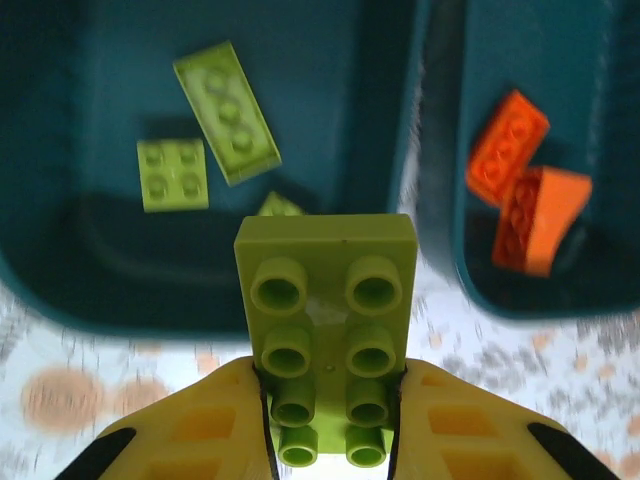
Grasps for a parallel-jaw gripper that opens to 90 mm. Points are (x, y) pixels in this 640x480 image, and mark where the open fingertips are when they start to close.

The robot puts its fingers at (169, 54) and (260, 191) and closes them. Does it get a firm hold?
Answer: Yes

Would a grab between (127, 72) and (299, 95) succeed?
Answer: Yes

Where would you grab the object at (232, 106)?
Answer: [[199, 33], [262, 194]]

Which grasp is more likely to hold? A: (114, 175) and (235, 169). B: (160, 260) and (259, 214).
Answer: A

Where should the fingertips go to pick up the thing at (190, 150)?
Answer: [[122, 176], [229, 172]]

